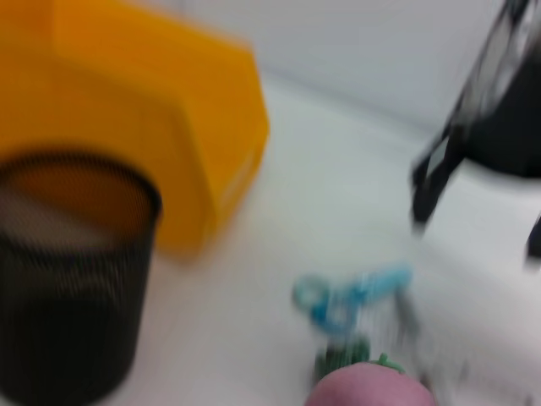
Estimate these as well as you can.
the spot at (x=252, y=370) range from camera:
11 inches
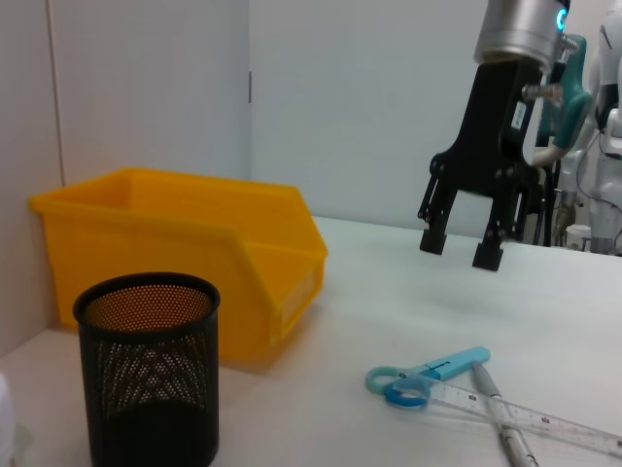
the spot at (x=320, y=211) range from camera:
35 inches
